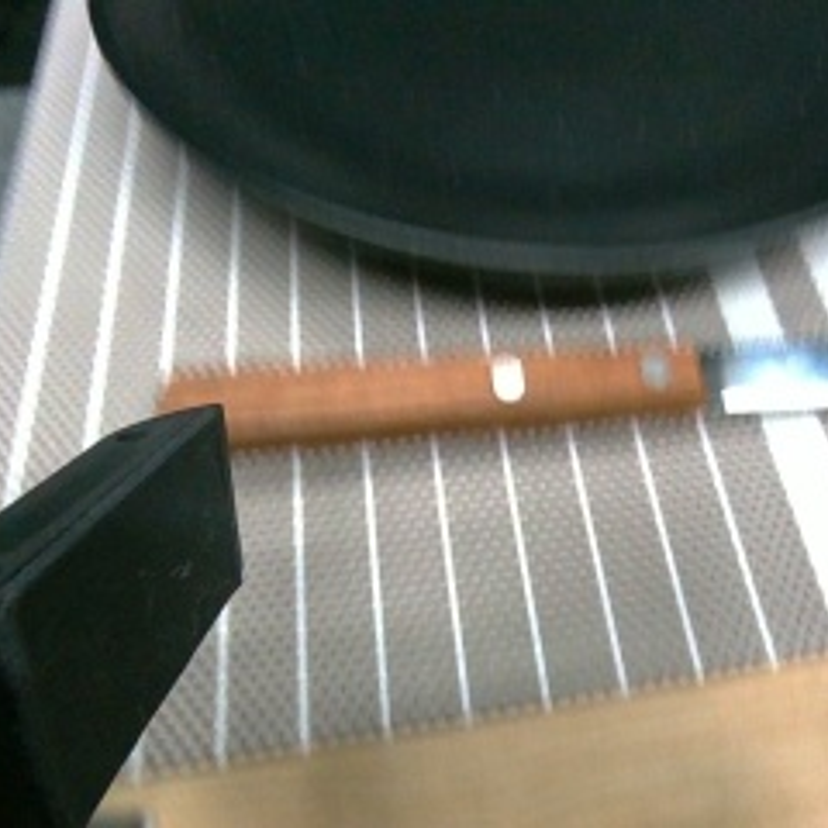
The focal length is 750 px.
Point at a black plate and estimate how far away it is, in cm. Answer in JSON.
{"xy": [546, 136], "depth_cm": 17.4}
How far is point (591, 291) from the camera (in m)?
0.161
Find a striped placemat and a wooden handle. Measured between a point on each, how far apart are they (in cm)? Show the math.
Striped placemat: at (491, 574), depth: about 13.0 cm
Wooden handle: at (308, 405), depth: about 13.3 cm
Gap across the image: about 4.4 cm
Depth gap = 13.3 - 13.0 = 0.3 cm
Total distance = sqrt(gap across the image^2 + depth gap^2) = sqrt(4.4^2 + 0.3^2) = 4.4 cm
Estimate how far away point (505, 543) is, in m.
0.133
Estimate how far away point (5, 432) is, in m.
0.141
